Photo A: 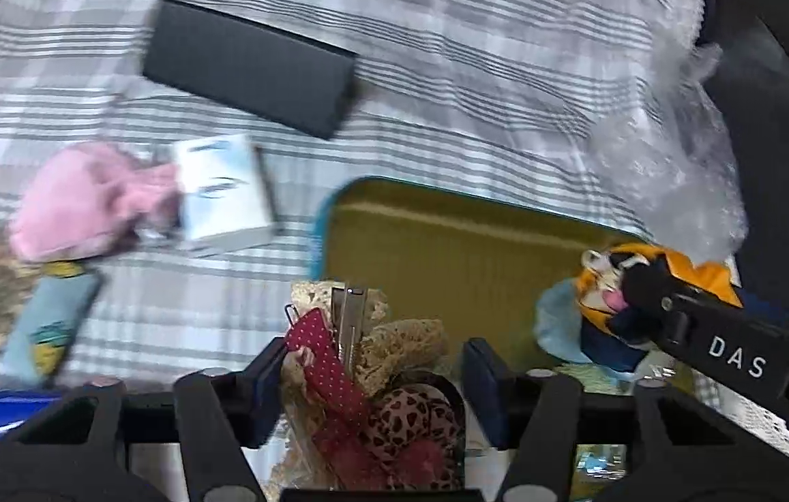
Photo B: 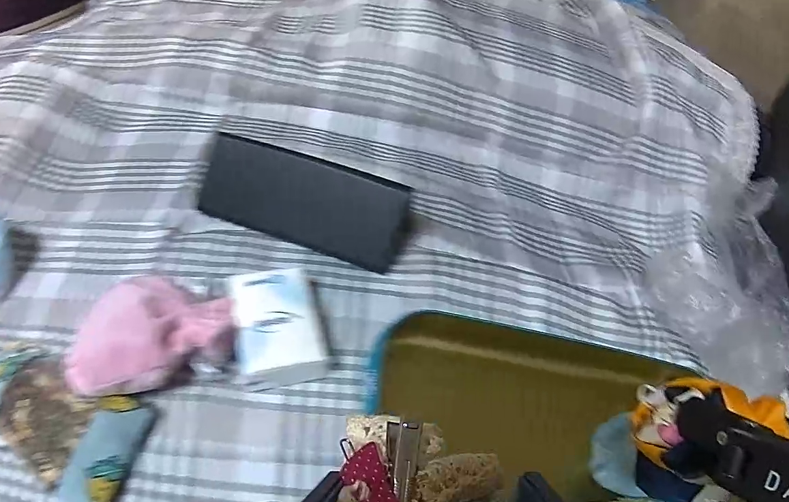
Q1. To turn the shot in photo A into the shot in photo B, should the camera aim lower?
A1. no

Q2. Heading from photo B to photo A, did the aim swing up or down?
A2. down

